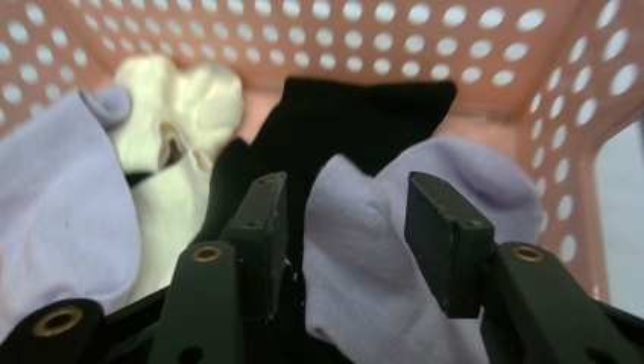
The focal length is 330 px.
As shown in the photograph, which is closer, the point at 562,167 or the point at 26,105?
the point at 562,167

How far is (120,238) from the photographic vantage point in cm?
14.8

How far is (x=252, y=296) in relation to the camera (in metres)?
0.072

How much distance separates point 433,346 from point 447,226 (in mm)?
60

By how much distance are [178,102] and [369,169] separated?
12.2 cm

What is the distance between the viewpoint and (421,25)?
0.148m

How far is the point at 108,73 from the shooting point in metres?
0.228

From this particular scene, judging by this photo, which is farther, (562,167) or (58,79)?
(58,79)

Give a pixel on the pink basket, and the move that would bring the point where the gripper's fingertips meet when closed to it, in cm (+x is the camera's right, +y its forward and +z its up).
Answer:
(486, 46), offset (6.6, 3.5, 6.8)

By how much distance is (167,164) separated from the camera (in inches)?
6.79

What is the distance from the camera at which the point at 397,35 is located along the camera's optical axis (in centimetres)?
15.5

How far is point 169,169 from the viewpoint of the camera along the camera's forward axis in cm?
16.7

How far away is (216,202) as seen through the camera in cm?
12.2

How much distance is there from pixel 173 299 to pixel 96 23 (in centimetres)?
21.6

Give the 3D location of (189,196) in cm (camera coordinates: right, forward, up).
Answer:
(-6.5, 16.1, -0.7)

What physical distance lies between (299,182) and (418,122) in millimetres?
68

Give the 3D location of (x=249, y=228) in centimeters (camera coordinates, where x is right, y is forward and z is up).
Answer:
(-1.5, 7.1, -1.0)
